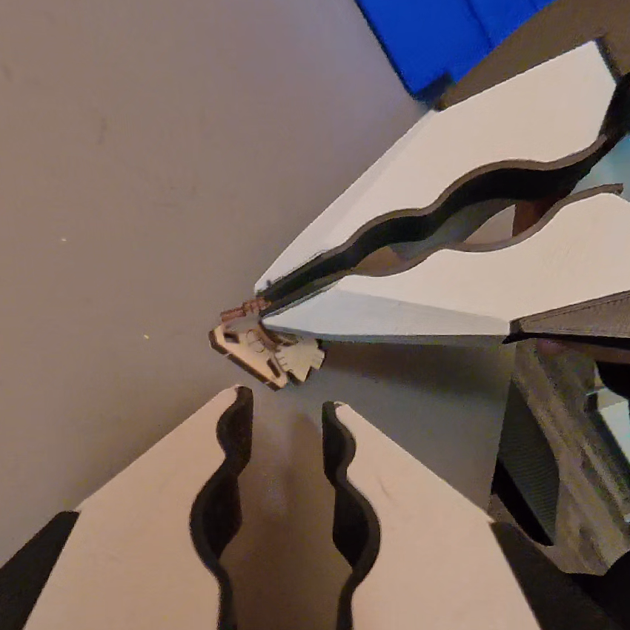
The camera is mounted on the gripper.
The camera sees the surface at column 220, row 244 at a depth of 20 cm.
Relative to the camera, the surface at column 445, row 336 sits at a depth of 16 cm.
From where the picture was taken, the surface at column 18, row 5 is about 18 cm away.
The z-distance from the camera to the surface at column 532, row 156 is 16 cm.
